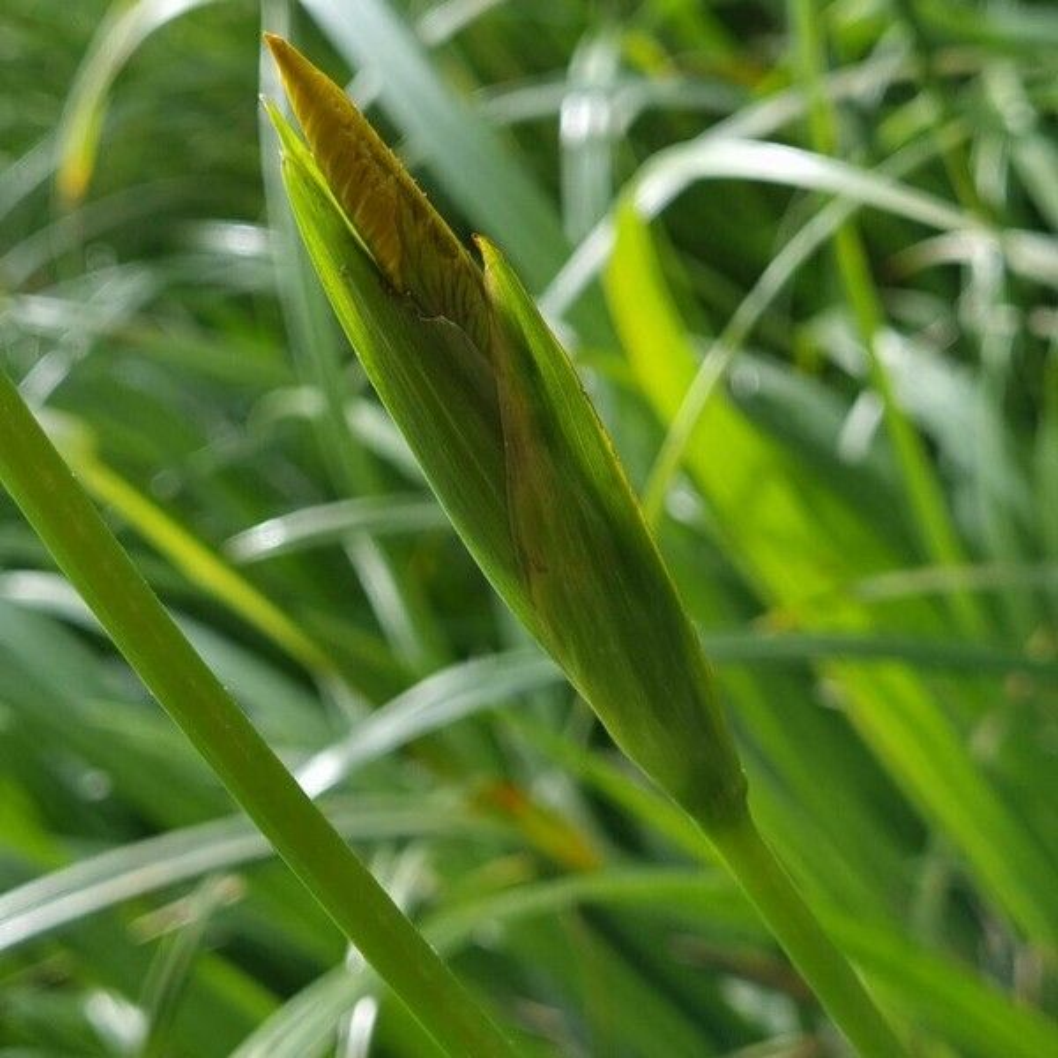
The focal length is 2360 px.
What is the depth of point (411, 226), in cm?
22.4
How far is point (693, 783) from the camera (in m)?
0.246
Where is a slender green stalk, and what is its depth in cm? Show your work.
Pixel: (804, 938)
Edge pixels: (727, 826), (887, 1057)
Size in the image = sqrt((887 - 727)**2 + (1057 - 826)**2) = 281 px
Real size ~ 2.9 cm
Distance from the camera = focal length * real size / size in the image = 2360 * 2.9 / 281 = 24.4 cm
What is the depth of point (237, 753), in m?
0.212
